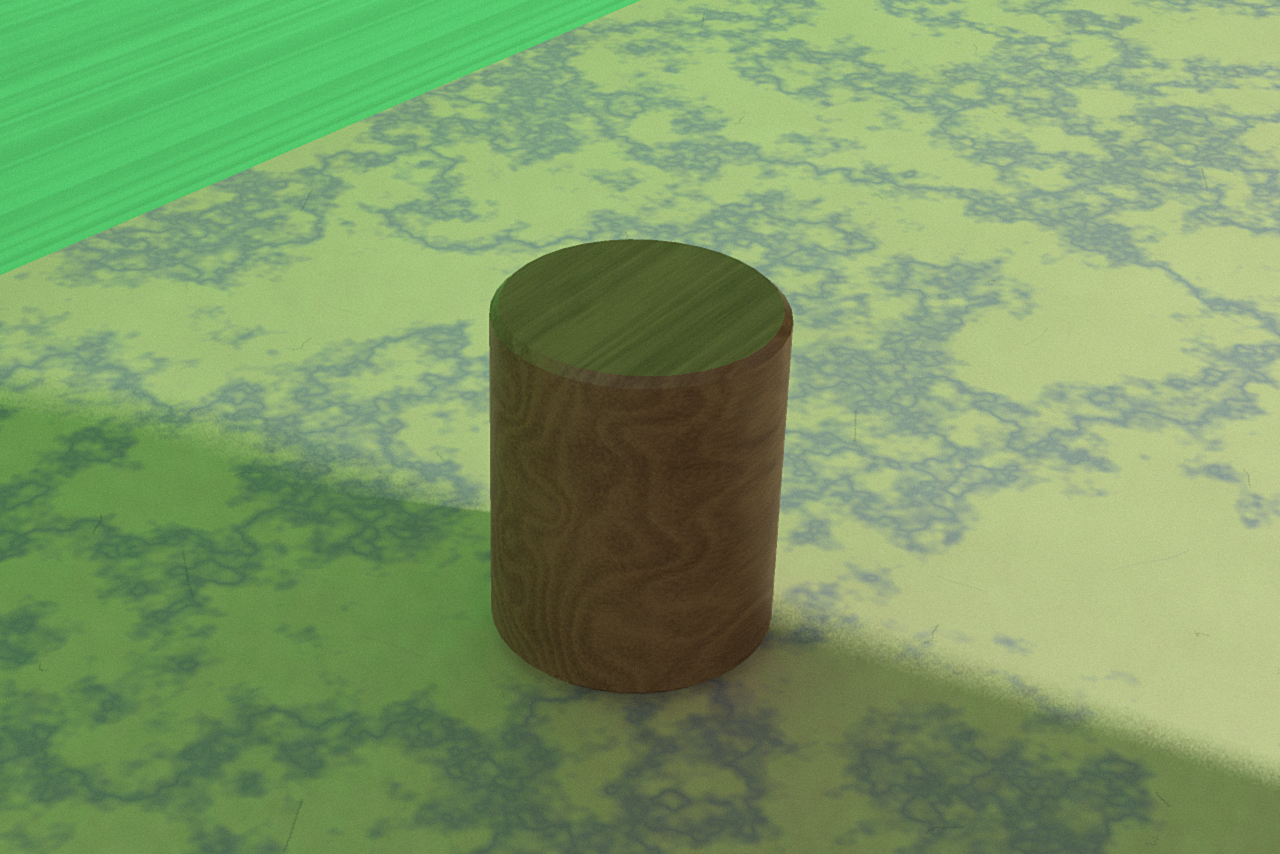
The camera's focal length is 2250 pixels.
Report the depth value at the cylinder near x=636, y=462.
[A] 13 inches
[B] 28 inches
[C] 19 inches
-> A
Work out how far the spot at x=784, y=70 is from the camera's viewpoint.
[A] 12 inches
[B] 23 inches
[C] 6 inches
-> B
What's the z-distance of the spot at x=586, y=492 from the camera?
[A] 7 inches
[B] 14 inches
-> B
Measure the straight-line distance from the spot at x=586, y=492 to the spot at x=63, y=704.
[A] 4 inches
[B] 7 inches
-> A
